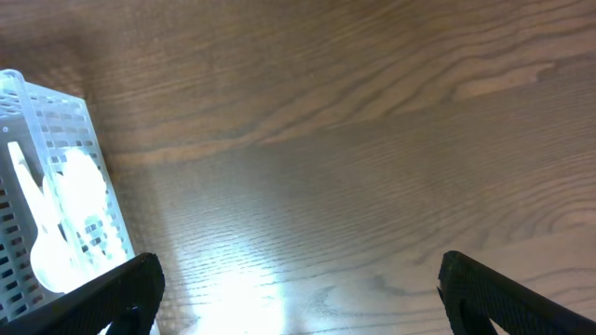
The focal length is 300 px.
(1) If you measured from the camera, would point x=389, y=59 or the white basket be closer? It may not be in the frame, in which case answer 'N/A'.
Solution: white basket
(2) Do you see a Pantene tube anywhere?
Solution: No
